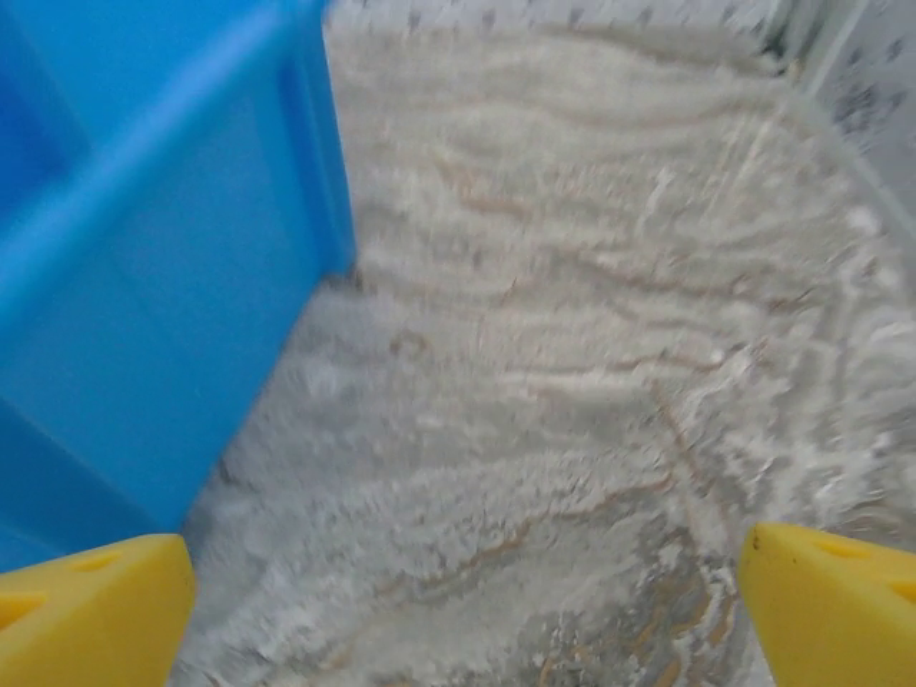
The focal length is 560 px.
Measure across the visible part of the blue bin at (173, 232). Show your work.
Real size ≈ 17.3 cm
Edges: (177, 50), (177, 527)
Size in pixels = 527 - 50 = 477 px
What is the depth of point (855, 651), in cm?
6.9
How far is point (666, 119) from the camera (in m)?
0.321
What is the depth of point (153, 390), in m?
0.147
